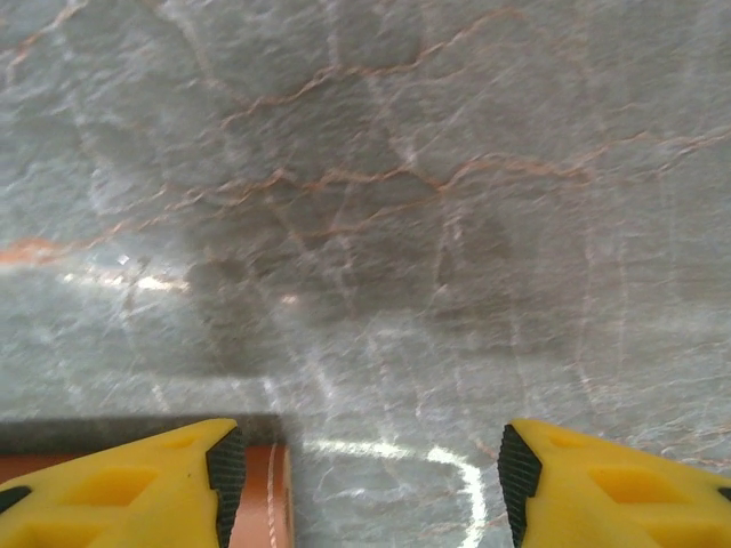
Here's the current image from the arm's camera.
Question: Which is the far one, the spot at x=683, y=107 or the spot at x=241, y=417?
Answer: The spot at x=241, y=417

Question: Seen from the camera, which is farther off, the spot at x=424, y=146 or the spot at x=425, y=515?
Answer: The spot at x=425, y=515

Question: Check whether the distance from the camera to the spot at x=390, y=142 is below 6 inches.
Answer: Yes

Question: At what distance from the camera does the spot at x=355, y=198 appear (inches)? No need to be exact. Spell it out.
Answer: Four inches

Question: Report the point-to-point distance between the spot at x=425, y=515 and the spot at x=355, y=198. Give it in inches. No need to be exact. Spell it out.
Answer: Four inches

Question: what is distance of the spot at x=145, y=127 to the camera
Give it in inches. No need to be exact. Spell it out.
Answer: Three inches

